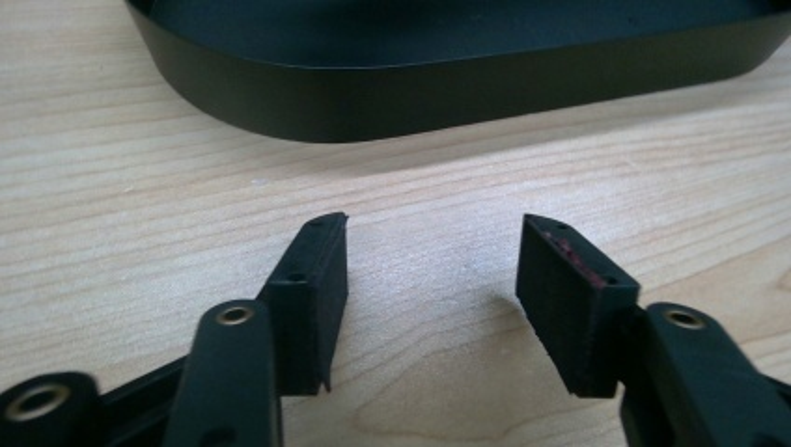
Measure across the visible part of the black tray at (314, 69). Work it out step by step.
True span ≈ 22.7 cm
Opposite edges: (161, 70), (745, 70)
Span in pixels = 745 - 161 = 584 px
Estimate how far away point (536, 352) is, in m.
0.104
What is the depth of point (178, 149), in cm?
13.0
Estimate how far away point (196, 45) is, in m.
0.112
